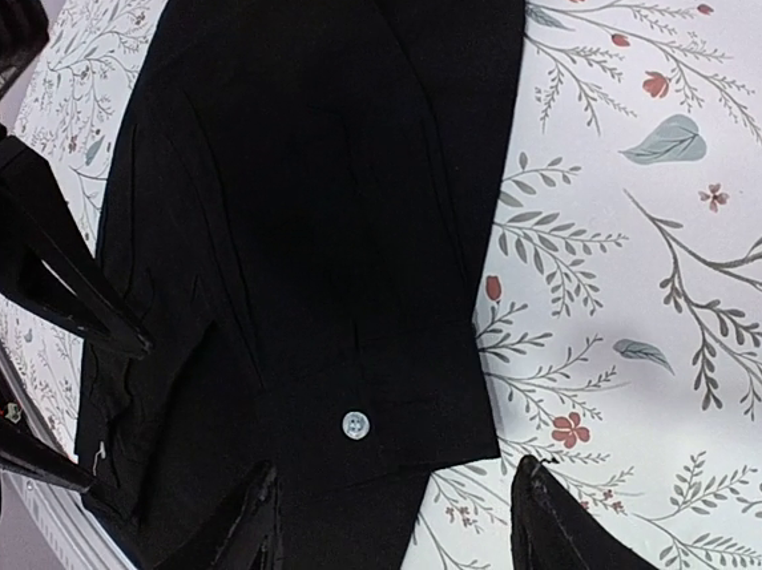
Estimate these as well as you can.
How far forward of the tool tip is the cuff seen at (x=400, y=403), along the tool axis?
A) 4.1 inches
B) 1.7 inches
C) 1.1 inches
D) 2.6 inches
D)
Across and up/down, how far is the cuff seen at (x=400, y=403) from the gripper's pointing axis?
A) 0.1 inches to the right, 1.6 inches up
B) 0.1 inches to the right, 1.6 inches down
B)
